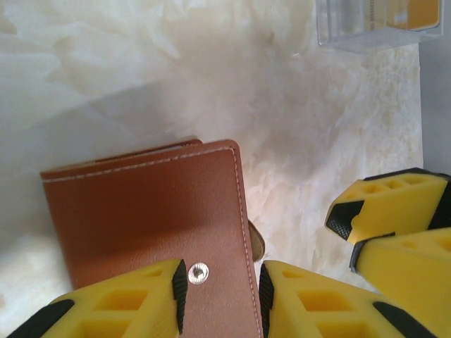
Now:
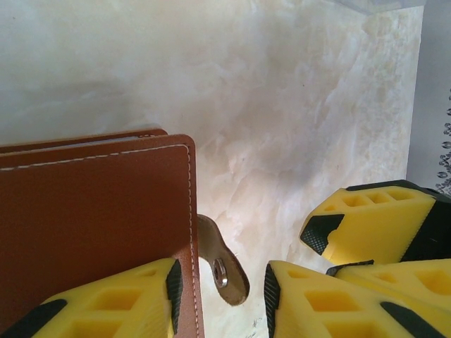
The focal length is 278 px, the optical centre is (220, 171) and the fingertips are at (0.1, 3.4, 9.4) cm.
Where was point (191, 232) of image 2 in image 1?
[243, 227]
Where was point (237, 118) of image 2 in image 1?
[263, 143]
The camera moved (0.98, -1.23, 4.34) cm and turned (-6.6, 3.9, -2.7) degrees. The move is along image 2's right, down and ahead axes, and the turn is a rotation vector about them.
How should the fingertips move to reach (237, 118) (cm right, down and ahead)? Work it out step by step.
Match in image 1: (263, 143)
Lens distortion: small
Without the rotation = (263, 143) rotated by (6.6, -3.9, 2.7) degrees = (246, 112)
Shift in x = 246 - 237 = 9 px, too small to triangulate
Depth ≈ 14.8 cm
Right of the camera = (x - centre x) × depth / focal length = (237 - 220) × 14.8 / 278 = 0.9 cm
Down from the camera = (y - centre y) × depth / focal length = (118 - 171) × 14.8 / 278 = -2.8 cm
From the fingertips = (right, down, depth) - fingertips = (0.9, -2.8, 14.8) - (0.1, 3.4, 9.4) = (0.8, -6.2, 5.4) cm
Between the fingers? no
